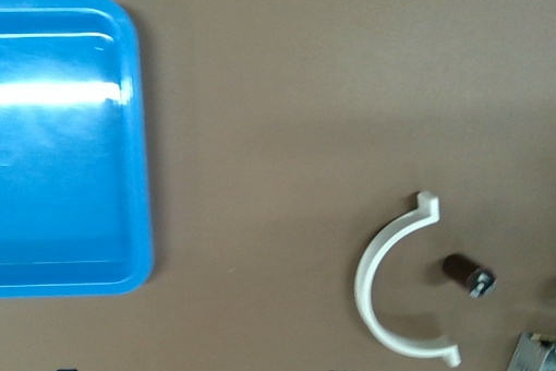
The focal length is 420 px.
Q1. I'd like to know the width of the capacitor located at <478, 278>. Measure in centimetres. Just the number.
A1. 2.7

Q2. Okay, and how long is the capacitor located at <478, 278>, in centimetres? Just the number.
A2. 5.1

